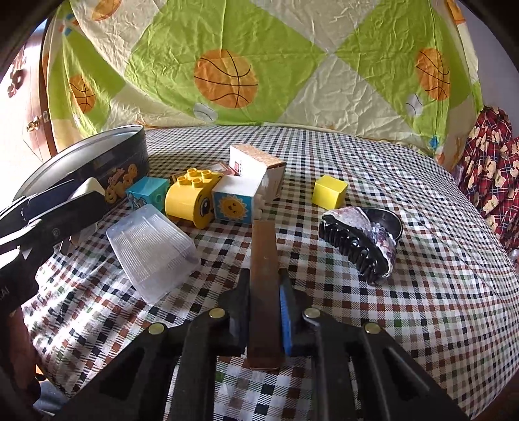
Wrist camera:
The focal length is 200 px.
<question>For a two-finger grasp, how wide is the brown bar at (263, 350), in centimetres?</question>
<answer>1.5</answer>
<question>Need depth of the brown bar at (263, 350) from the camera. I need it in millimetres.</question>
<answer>76</answer>
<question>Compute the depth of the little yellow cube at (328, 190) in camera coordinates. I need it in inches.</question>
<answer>7.5</answer>
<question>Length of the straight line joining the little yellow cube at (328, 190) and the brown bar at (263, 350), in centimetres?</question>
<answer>16.0</answer>
